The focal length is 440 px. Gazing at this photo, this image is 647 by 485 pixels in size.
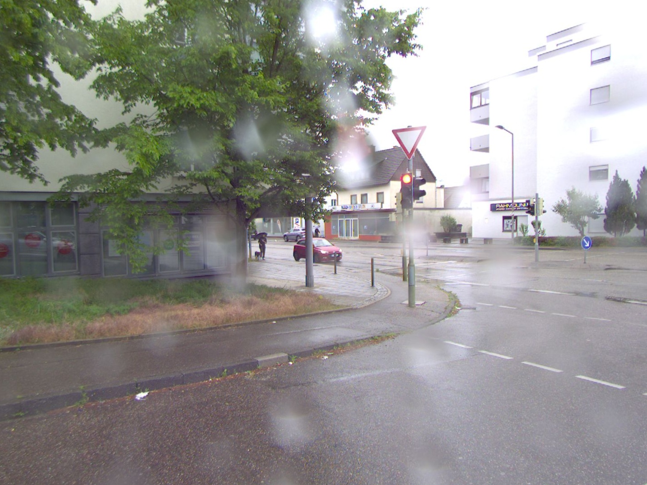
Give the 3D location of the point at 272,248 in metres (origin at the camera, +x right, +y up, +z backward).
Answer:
(-4.56, -0.51, -38.84)

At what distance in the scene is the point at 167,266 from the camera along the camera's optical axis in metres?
12.4

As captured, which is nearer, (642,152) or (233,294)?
(233,294)

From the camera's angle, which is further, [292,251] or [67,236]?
[292,251]

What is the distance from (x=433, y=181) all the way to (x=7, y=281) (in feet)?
170

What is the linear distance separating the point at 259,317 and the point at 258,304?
19.7 inches

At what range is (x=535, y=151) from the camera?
3804cm

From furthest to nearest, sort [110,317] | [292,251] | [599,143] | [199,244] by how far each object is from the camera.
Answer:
[599,143] > [292,251] > [199,244] > [110,317]

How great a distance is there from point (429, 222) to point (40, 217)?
4476 cm

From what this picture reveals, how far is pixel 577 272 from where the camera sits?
18.0 m

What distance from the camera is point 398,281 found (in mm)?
15758

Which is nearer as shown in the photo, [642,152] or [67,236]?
[67,236]

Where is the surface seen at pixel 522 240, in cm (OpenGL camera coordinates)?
(1478, 13, -3449)

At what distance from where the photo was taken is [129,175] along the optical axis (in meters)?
7.48

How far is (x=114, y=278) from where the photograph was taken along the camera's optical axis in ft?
33.7

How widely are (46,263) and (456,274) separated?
14.8m

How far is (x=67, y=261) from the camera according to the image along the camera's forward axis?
10.7m

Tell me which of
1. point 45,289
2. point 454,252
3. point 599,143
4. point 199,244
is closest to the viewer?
point 45,289

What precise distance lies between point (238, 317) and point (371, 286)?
7280 mm

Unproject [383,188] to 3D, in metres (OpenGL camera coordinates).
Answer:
(6.76, 5.96, -51.89)

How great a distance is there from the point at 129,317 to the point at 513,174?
4190 centimetres

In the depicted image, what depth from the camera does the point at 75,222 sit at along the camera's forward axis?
10684mm

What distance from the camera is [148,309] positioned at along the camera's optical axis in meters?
7.25
